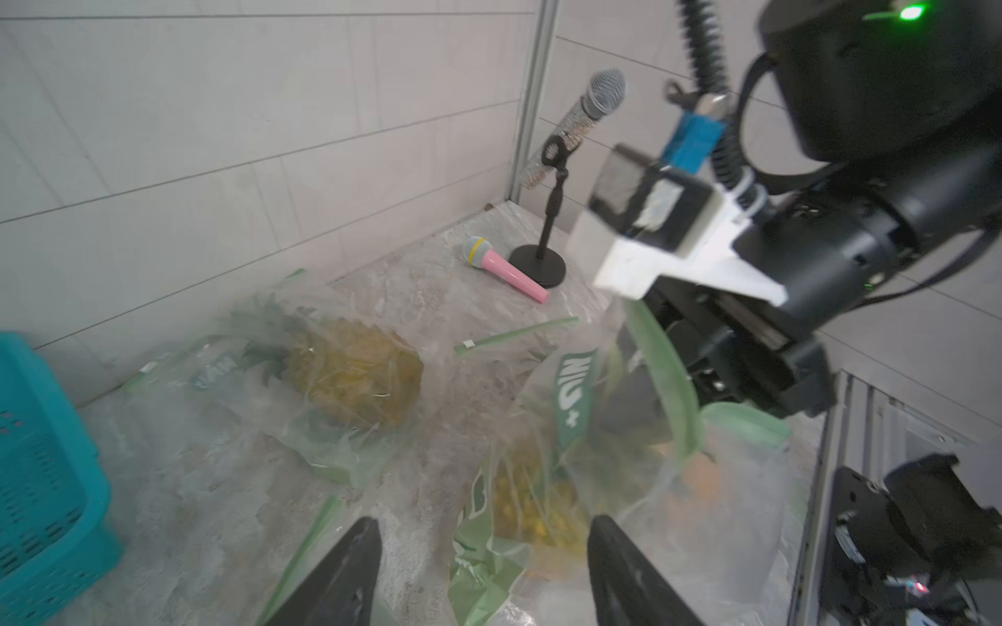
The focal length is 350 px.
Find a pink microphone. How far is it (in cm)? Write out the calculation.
Position in the image: (481, 257)
Opposite edges: (466, 242), (535, 299)
Size in the image = sqrt((535 - 466)^2 + (299 - 242)^2) = 89 px
Real size ≈ 15.7 cm
Distance = focal length * real size / size in the image = 350 * 15.7 / 89 = 61.7 cm
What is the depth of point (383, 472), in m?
0.390
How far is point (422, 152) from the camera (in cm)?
61.0
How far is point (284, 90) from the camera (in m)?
0.414
